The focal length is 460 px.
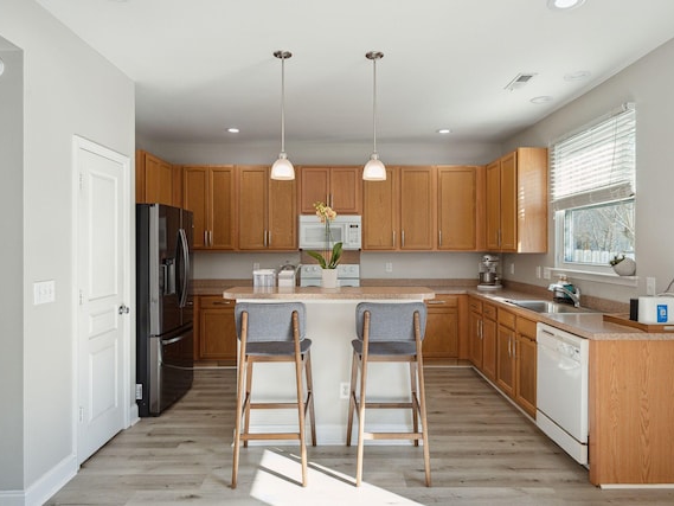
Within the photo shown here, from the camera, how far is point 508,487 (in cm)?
256

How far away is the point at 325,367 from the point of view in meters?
3.24

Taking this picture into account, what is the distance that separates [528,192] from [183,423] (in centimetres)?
370

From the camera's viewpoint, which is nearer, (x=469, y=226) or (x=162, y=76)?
(x=162, y=76)

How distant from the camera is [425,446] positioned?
261 cm

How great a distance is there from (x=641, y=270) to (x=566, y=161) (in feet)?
4.43

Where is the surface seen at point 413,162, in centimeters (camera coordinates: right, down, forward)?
(97, -113, 572)

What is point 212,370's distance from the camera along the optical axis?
5.15 meters

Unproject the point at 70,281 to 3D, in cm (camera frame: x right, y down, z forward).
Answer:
(-159, 17, 275)

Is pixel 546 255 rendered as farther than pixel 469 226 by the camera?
No

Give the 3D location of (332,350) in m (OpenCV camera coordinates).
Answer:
(-0.03, 0.69, 3.24)

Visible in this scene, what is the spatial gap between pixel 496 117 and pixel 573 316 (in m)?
2.28

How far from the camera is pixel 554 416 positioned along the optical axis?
9.79ft

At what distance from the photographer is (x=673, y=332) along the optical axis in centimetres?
253

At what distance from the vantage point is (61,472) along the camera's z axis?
2627 mm

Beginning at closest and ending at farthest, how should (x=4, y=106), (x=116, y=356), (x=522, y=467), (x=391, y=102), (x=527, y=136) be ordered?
(x=4, y=106), (x=522, y=467), (x=116, y=356), (x=391, y=102), (x=527, y=136)

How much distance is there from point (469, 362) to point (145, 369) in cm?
340

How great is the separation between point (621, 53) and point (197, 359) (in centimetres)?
483

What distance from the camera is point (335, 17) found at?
102 inches

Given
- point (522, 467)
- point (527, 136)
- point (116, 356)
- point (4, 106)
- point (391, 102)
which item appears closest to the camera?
point (4, 106)

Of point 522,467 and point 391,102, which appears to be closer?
point 522,467

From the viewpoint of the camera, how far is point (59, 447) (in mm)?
2633

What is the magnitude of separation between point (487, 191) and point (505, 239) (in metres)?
0.81
